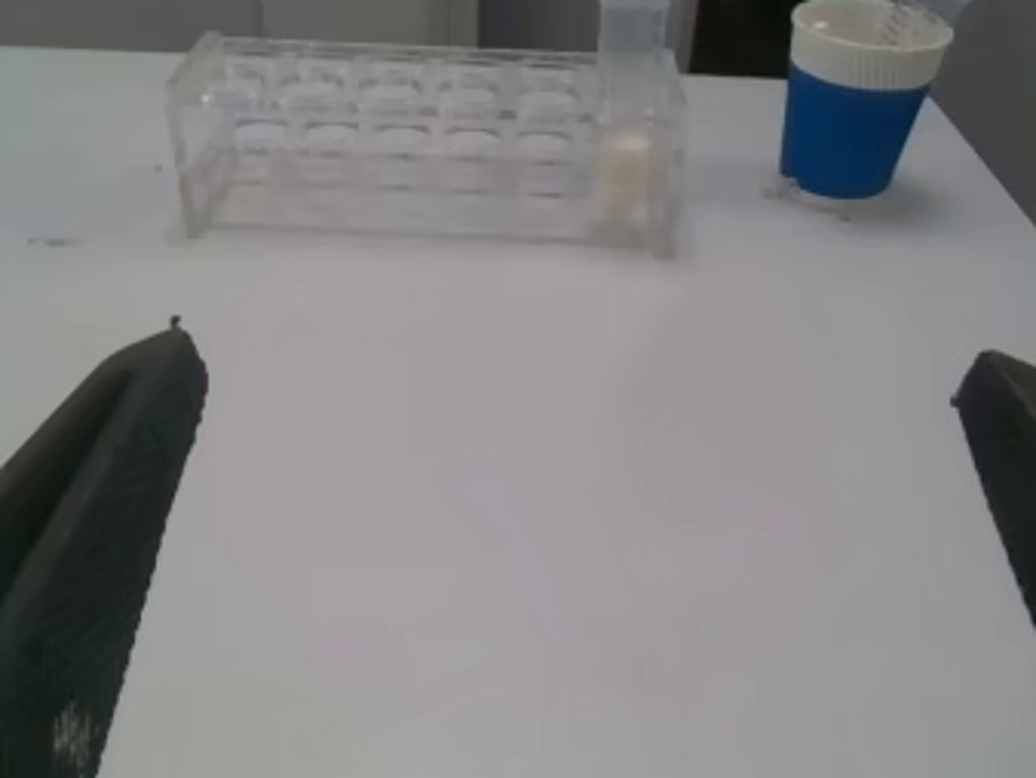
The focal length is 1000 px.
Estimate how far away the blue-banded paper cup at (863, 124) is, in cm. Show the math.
Physical span ~ 10.1 cm
Edge pixels: (858, 196), (874, 1)
Span in the image = sqrt((874 - 858)**2 + (196 - 1)**2) = 196 px
Distance from the camera = focal length * physical span / span in the image = 1000 * 10.1 / 196 = 51.5 cm
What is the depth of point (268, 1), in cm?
133.7
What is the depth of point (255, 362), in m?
0.406
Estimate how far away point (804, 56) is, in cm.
48.5
